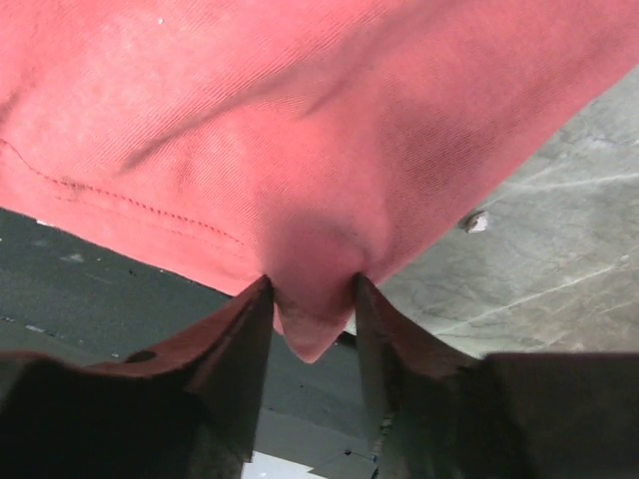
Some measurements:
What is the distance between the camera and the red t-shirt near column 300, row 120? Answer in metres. 0.108 m
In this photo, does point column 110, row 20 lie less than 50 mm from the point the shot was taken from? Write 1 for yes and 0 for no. 0
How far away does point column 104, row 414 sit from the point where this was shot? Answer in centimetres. 4.4 cm
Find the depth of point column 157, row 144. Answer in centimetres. 11.1 cm
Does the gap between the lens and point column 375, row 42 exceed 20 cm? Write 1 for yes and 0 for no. 0
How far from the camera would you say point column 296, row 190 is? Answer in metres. 0.116 m
